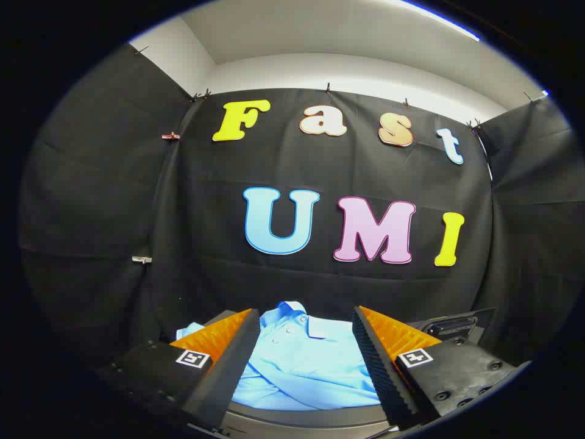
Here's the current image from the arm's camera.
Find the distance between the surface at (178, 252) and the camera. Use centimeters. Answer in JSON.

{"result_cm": 86.4}

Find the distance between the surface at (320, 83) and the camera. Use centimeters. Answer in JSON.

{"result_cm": 87.4}

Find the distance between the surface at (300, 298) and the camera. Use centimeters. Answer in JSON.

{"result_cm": 80.8}

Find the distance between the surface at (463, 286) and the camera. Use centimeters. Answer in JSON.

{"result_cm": 70.6}

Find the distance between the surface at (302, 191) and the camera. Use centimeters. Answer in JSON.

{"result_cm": 84.6}

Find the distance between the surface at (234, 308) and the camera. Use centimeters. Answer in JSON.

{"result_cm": 83.2}

